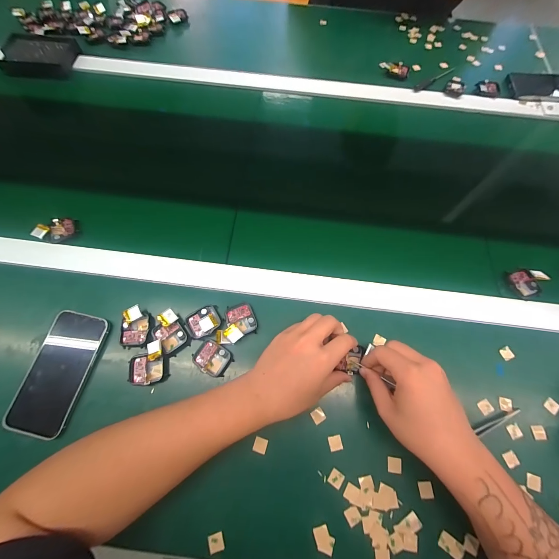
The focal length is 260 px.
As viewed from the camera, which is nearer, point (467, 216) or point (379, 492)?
point (379, 492)

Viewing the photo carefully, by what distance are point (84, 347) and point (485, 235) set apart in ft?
3.493

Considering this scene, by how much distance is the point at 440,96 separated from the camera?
1.802 feet

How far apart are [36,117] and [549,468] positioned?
1.326 metres

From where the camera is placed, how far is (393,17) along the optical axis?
66.3 centimetres

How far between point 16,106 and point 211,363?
954 millimetres

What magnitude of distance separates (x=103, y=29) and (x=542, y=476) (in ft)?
3.570

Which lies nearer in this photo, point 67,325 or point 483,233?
point 67,325

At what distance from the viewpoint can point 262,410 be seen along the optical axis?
26.8 centimetres

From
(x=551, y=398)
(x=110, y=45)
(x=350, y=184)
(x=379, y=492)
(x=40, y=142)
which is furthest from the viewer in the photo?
(x=350, y=184)

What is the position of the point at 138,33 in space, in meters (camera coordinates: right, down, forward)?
(-0.310, -0.540, 0.581)

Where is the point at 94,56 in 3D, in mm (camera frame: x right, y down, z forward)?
(-389, -467, 555)

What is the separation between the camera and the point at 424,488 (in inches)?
12.11

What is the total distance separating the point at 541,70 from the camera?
23.34 inches

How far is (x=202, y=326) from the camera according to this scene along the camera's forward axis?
35.3 cm

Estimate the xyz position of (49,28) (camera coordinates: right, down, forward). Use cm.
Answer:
(-50.0, -54.7, 57.6)

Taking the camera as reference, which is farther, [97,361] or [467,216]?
[467,216]

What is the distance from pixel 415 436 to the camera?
0.261 meters

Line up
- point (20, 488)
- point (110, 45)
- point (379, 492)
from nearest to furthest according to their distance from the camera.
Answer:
point (20, 488) < point (379, 492) < point (110, 45)

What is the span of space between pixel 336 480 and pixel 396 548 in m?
0.086

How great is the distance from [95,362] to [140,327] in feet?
0.237

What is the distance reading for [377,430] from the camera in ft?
1.067

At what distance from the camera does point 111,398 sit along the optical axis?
1.099ft
